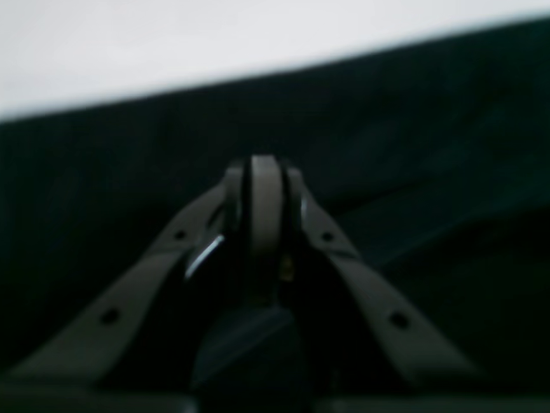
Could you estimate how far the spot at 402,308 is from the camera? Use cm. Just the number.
6.5
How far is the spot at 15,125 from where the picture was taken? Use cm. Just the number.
18.4
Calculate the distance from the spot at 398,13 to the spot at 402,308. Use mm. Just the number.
175
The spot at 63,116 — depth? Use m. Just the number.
0.184
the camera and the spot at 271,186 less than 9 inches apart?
yep
